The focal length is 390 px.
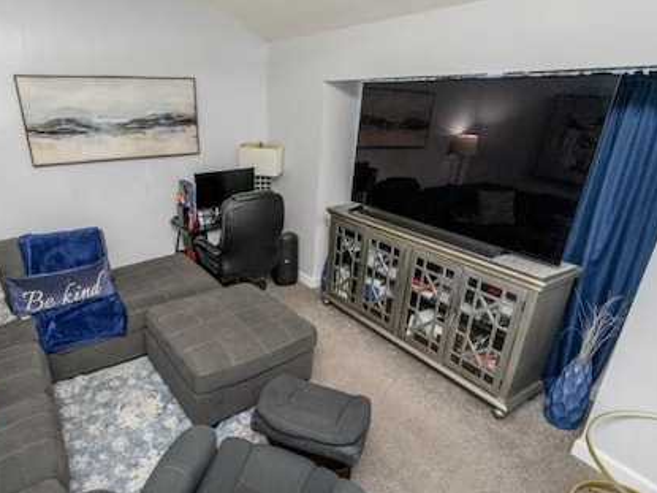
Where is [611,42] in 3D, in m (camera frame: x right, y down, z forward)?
(1.14, -0.85, 1.91)

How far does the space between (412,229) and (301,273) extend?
1.44m

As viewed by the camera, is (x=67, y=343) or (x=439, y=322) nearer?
(x=67, y=343)

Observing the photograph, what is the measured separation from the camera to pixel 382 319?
2.99 metres

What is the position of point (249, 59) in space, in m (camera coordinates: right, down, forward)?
(-0.77, -1.73, 3.61)

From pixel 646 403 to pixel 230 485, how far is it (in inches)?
71.6

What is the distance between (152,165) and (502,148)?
263cm

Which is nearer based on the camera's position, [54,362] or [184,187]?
[54,362]

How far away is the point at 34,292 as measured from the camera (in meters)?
2.15

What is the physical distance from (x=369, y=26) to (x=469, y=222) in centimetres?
148

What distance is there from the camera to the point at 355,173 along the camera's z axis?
322 cm

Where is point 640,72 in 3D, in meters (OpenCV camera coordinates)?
(1.37, -0.78, 2.08)

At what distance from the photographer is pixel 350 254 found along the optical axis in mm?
3161

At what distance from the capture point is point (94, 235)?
262 centimetres

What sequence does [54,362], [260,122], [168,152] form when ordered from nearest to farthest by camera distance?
[54,362], [168,152], [260,122]

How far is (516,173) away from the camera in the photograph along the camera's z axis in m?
2.33

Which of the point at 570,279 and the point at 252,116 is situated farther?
the point at 252,116

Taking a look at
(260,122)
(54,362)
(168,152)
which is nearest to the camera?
(54,362)

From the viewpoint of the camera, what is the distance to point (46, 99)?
2576mm

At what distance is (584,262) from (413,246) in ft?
2.88

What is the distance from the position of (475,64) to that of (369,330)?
6.17 ft

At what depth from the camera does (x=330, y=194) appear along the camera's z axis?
3.59 meters

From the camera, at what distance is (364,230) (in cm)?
297
